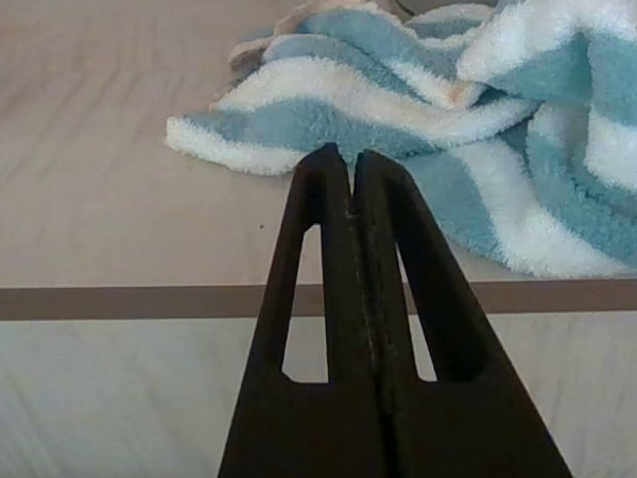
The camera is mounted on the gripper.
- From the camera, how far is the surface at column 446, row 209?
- 295 mm.
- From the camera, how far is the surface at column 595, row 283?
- 301 mm.
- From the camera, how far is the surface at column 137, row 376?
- 322 mm.
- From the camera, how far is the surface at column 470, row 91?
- 299 mm.
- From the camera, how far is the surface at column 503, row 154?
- 298 mm.
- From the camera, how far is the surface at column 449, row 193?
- 297 mm.
